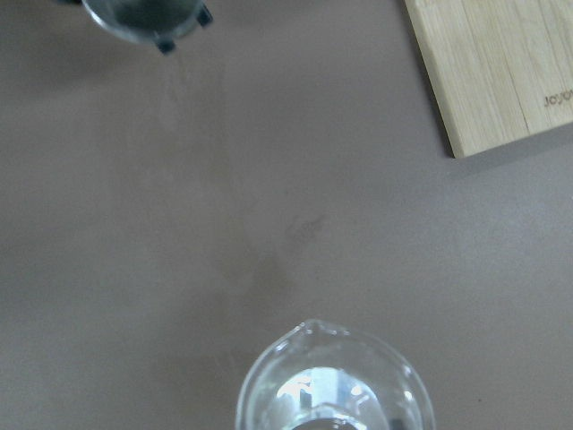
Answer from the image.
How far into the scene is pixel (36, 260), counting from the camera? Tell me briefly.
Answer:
The depth of pixel (36, 260) is 14 inches.
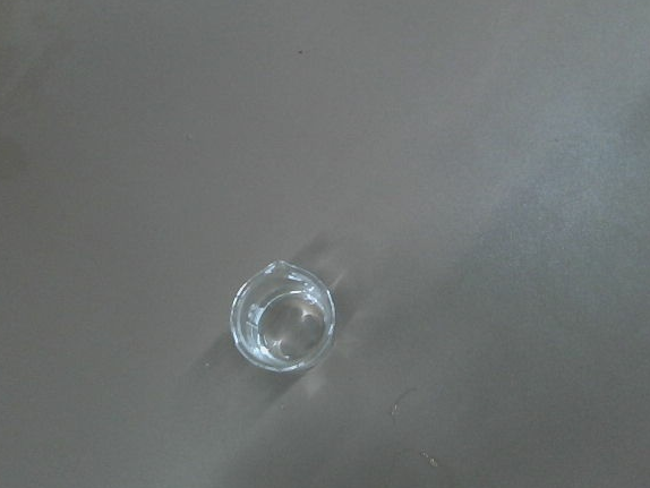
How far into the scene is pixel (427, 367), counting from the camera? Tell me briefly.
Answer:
The depth of pixel (427, 367) is 12 inches.
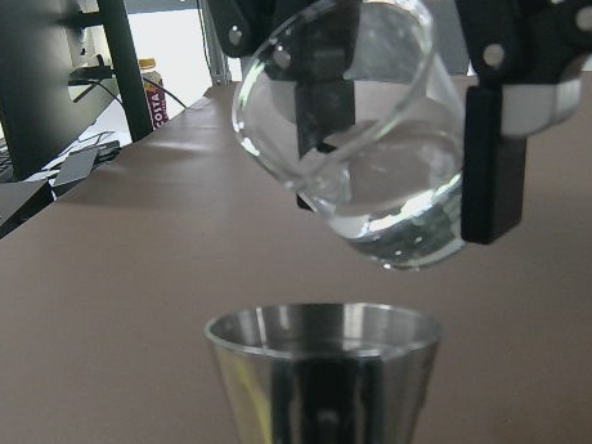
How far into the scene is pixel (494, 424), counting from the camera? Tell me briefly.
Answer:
The depth of pixel (494, 424) is 14 inches.
